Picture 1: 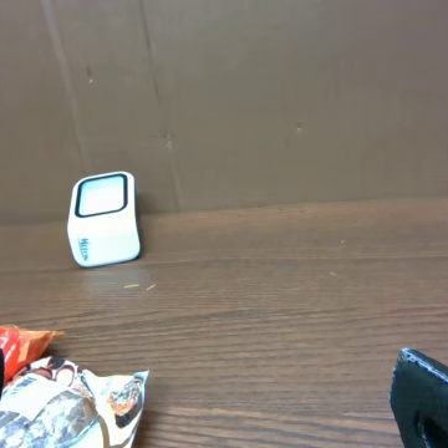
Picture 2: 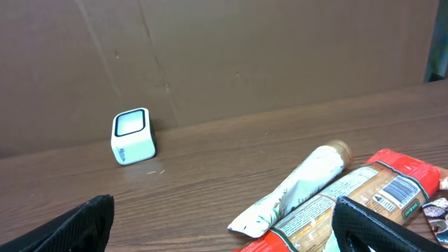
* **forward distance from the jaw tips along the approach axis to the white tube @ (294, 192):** 15.6 centimeters.
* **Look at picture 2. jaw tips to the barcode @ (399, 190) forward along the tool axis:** 14.2 centimeters.
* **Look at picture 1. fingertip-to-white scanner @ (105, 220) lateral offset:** Left by 11.8 centimeters.
